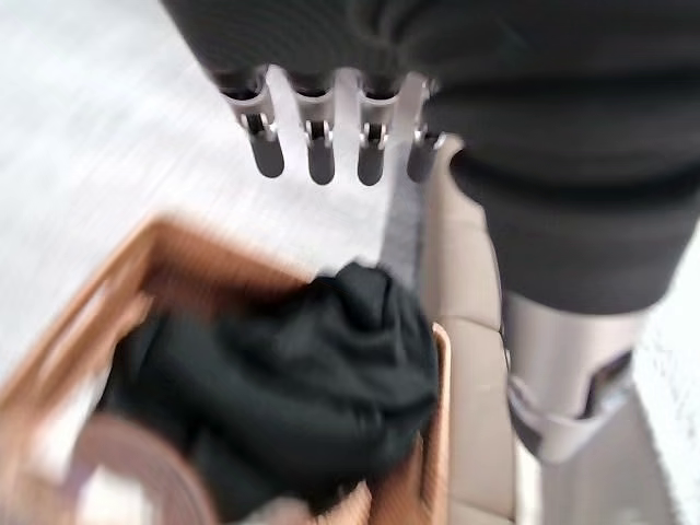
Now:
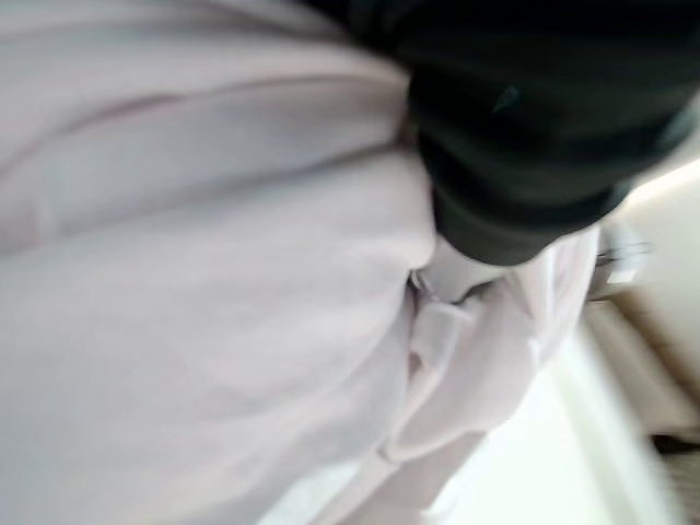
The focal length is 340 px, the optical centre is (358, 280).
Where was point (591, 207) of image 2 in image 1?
on the gripper
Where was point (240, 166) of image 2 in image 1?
out of view
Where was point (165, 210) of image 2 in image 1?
out of view
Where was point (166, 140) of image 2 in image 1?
out of view
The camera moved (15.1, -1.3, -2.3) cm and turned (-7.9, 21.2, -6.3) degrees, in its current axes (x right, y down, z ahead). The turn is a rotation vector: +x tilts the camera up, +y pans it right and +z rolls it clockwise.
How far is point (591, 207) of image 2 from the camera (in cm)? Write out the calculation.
In image 1: it moves with the camera, so can't triangulate
Estimated depth: about 6.2 cm
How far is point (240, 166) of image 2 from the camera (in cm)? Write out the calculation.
In image 1: out of view, so can't triangulate
Estimated depth: about 6.4 cm
